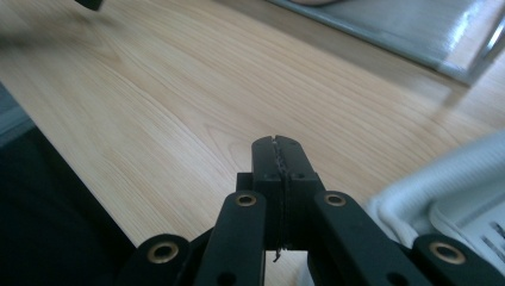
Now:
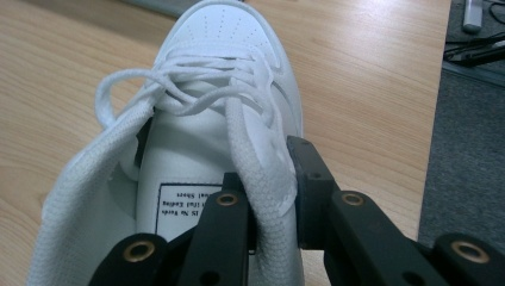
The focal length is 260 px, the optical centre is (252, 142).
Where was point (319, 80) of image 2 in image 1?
out of view
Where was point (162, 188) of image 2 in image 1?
out of view
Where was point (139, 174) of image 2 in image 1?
out of view
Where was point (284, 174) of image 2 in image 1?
out of view
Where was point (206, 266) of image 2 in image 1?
on the gripper
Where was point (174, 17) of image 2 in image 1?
[415, 62]
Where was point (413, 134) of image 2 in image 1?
out of view
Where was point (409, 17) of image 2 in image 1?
out of view
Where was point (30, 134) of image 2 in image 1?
[308, 151]
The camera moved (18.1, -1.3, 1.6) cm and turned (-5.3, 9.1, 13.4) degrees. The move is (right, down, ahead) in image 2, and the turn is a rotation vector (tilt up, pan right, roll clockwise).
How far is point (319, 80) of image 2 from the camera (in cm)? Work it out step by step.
Match in image 1: out of view, so can't triangulate
Depth by eye ≈ 22.4 cm
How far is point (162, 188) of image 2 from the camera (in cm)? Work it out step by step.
Match in image 1: out of view, so can't triangulate
Depth by eye ≈ 10.1 cm
